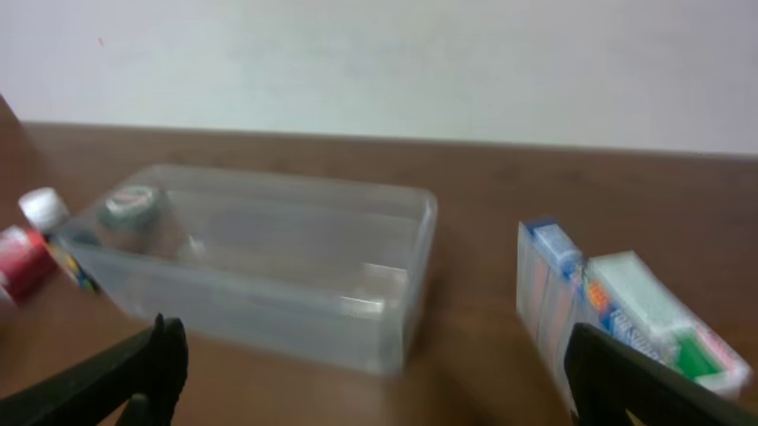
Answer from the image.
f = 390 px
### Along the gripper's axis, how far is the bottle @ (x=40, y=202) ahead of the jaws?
About 25.5 cm along the axis.

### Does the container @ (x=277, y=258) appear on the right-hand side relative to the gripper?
No

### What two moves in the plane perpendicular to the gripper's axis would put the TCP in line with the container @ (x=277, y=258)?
It's 11.1 cm to the left and 15.5 cm down.

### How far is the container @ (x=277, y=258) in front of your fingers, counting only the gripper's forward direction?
Estimated 29.6 cm.

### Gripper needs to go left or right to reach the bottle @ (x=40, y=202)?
Going by the photo, left.

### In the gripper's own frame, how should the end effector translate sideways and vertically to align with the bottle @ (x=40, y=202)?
The sideways and vertical offset from the gripper's axis to the bottle @ (x=40, y=202) is 31.7 cm to the left and 7.0 cm down.

